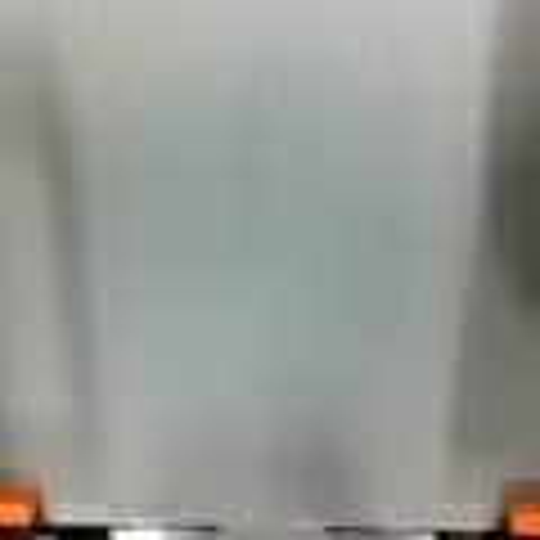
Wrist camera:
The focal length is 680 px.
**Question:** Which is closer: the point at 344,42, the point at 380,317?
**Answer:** point at 344,42

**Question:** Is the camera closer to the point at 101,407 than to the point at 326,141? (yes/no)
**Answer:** no

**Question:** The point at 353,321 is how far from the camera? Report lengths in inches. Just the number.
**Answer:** 13.6

